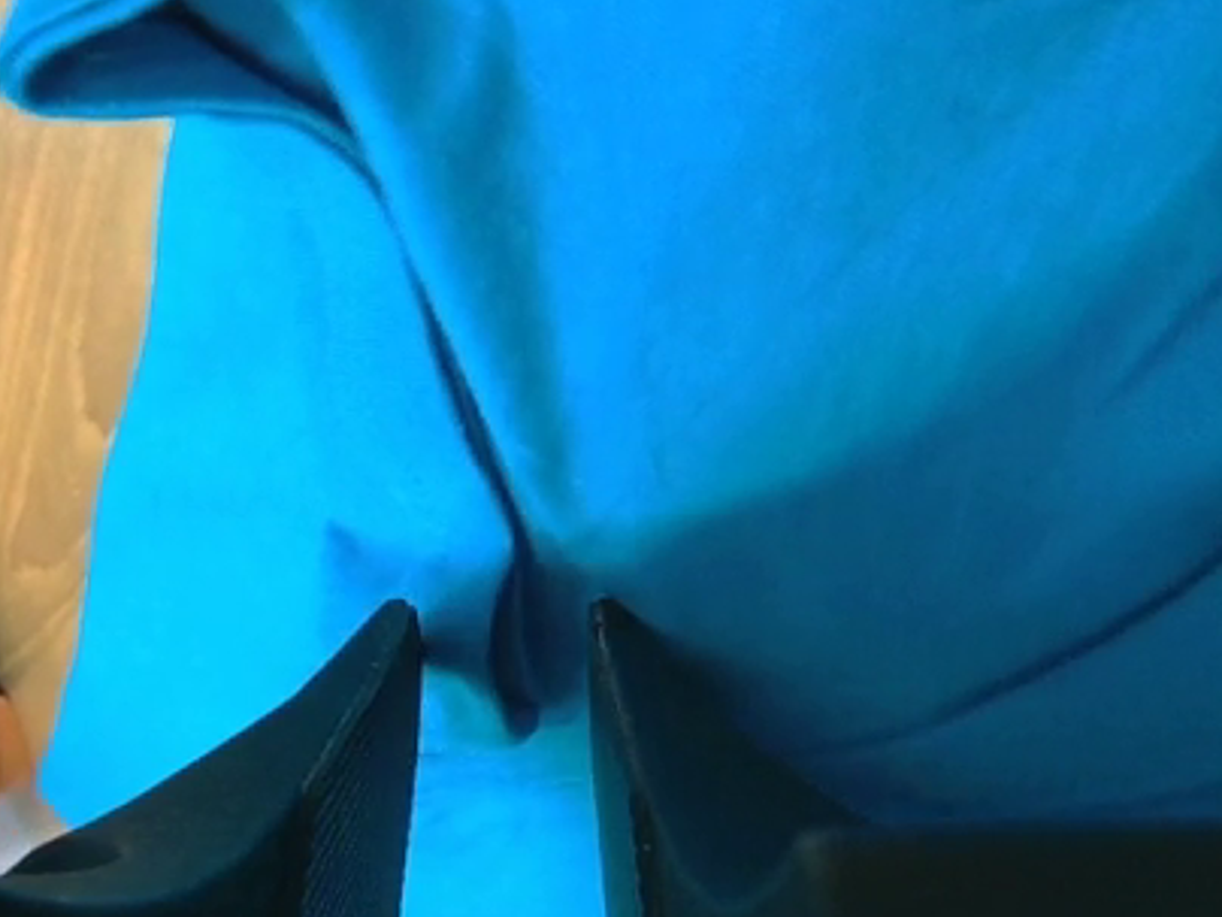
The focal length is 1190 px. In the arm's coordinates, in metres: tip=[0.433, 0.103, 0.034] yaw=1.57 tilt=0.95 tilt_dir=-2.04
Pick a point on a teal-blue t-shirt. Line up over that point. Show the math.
Teal-blue t-shirt: pixel (933, 195)
Going straight down, the gripper lands at: (562, 599)
Offset right in the image ≈ 0.045 m
Offset up in the image ≈ 0.062 m
Image right, in the arm's axes = (cos(yaw), sin(yaw)) = (cos(1.57), sin(1.57)) = (0.001, 1.000)
Image up, in the arm's axes = (-sin(yaw), cos(yaw)) = (-1.000, 0.001)
Move = offset right × image right + offset up × image up = 0.045 × (0.001, 1.000) + 0.062 × (-1.000, 0.001) = (-0.062, 0.045) m
Goal = tip + move = (0.433, 0.103) + (-0.062, 0.045) = (0.371, 0.148) m
Distance to move = √((-0.062)² + 0.045²) = 0.077 m
Lined up already (within 0.02 m)? 0.077 ≥ 0.02, so no
